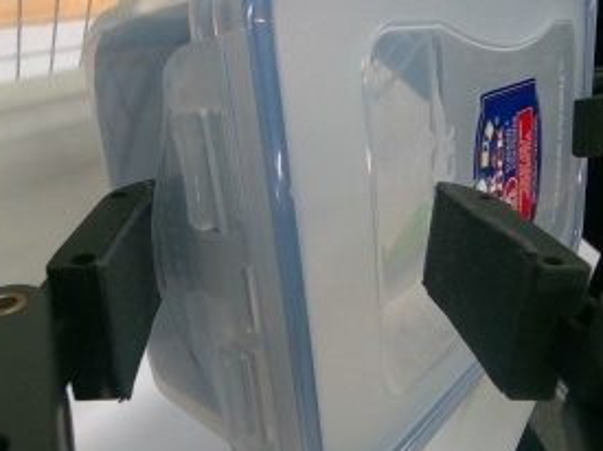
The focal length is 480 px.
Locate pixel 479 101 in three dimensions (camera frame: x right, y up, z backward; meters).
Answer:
(0.060, 0.042, -0.168)

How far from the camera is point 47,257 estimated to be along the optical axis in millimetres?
262

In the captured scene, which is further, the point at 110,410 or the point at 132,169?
the point at 110,410

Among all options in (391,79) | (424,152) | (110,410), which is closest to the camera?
(391,79)

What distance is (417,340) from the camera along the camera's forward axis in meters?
0.16

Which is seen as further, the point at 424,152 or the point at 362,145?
the point at 424,152

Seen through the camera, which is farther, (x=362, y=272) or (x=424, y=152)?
(x=424, y=152)

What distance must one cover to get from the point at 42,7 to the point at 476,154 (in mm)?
328

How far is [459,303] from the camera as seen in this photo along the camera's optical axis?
10.2cm

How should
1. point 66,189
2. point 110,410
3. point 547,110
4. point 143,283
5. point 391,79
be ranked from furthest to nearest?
point 66,189 → point 110,410 → point 547,110 → point 391,79 → point 143,283

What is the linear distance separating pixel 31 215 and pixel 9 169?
3.7 centimetres

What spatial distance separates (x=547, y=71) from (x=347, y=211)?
13.8 centimetres

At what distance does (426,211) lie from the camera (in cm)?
14.6

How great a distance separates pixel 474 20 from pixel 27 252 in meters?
0.25

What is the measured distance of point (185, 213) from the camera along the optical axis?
0.10 m

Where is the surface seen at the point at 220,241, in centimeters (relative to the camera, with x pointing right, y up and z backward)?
(-1.7, -0.3, -9.8)

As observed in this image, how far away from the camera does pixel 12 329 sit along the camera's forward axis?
0.06m

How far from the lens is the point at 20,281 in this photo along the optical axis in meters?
0.25

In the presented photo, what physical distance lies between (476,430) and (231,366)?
11.98 inches

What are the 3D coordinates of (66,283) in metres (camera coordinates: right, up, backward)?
(-0.037, -0.009, -0.073)

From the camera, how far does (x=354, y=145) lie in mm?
109

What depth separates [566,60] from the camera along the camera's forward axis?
21.0cm
